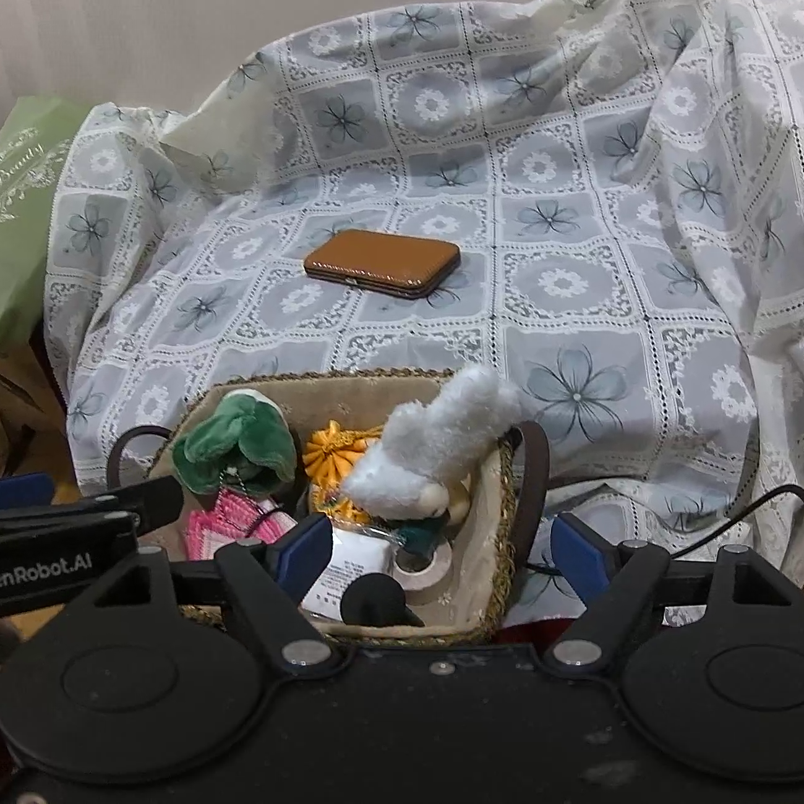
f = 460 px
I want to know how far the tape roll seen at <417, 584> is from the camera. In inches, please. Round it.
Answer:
10 inches
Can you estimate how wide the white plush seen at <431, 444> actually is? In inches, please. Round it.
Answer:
2 inches
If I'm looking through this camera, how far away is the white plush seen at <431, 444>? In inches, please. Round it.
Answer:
10 inches
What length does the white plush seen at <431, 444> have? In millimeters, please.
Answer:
103 millimeters
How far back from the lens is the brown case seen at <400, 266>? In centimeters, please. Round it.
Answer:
40 centimeters
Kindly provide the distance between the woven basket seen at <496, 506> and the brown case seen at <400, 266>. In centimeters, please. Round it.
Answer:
25 centimeters
